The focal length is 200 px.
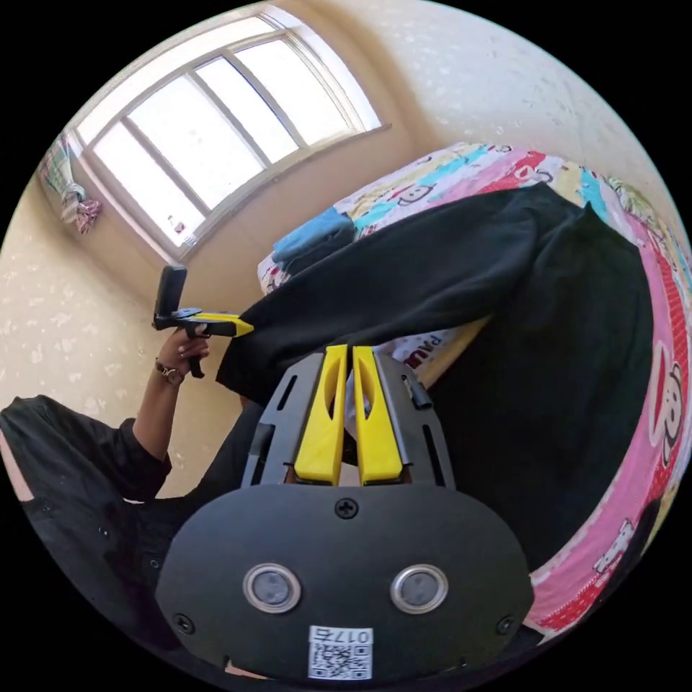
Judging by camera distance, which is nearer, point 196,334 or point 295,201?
point 196,334

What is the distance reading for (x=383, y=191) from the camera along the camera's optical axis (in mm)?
645

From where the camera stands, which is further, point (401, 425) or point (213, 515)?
point (401, 425)

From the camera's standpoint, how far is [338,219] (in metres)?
0.518

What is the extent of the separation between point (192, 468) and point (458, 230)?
87.3cm

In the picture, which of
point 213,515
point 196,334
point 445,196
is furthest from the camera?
point 445,196

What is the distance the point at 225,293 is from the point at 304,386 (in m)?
1.288

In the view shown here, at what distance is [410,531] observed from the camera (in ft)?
0.125

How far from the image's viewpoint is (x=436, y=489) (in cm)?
4.7

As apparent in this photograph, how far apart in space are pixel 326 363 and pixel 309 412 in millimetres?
31

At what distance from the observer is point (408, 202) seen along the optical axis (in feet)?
1.735

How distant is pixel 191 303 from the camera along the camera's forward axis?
1039 mm

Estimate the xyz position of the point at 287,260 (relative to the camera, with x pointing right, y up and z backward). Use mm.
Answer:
(-155, 263, -527)

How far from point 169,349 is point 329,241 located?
45.0 centimetres

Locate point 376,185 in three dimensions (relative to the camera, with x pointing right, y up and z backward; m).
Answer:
(0.150, 0.734, -0.702)

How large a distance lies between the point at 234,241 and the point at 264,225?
7.79 inches

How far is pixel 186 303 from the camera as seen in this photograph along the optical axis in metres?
1.024

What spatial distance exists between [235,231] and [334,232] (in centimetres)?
81.8

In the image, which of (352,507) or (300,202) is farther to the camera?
(300,202)

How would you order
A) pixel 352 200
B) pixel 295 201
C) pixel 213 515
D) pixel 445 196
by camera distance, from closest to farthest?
pixel 213 515
pixel 445 196
pixel 352 200
pixel 295 201

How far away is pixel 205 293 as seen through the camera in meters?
1.047

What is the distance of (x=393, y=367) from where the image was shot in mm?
99

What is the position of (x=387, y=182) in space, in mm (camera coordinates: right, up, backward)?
(198, 751, -689)
